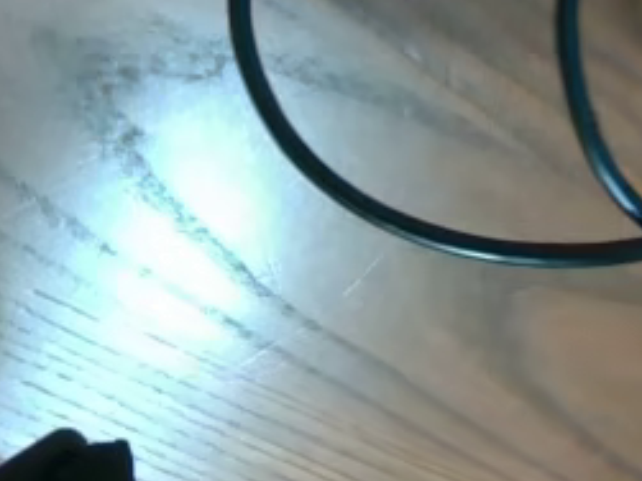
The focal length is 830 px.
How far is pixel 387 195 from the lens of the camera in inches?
8.11

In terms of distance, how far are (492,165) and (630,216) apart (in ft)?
0.121

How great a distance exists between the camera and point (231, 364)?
0.783ft

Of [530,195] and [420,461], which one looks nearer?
[530,195]

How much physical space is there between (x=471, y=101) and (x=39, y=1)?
0.098 m

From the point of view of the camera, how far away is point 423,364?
23.6 centimetres

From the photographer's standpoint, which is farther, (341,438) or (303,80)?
(341,438)

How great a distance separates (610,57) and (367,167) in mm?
63

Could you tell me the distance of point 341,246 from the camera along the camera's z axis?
21.5 cm

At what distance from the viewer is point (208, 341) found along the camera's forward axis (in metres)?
0.234

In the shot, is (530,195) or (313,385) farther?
(313,385)

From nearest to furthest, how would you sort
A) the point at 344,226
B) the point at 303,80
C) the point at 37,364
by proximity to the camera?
1. the point at 303,80
2. the point at 344,226
3. the point at 37,364

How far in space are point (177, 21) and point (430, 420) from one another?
0.136m

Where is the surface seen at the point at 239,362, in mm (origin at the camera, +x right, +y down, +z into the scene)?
(-22, 33, 238)

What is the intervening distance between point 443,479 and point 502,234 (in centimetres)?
9.2

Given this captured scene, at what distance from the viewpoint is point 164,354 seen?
23.8 cm

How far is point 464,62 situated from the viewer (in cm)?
18.6

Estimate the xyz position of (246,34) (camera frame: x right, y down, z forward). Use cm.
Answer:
(-1.6, -4.6, 18.4)

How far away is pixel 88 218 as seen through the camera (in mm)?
214

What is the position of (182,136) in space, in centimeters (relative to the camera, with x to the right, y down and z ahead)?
(-3.2, -2.5, 20.0)

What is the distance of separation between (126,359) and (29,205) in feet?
0.172

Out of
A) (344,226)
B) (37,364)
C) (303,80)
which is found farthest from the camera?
(37,364)

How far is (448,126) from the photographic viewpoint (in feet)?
0.639
